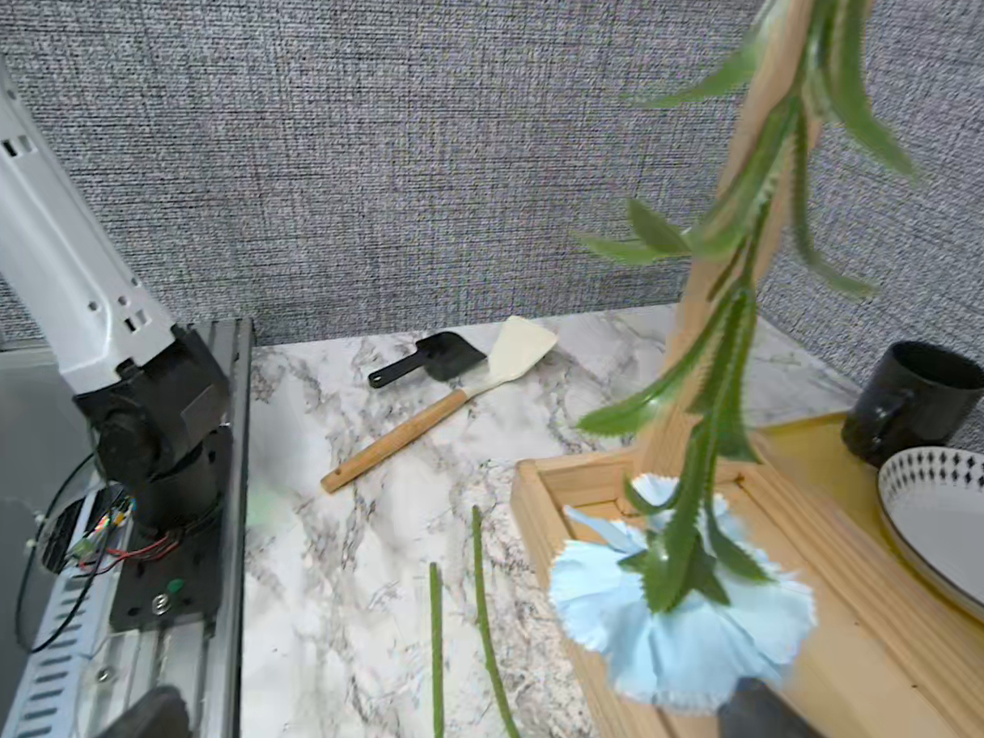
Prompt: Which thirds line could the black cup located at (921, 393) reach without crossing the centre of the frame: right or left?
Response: right

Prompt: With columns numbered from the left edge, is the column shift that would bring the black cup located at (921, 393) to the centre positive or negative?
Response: negative

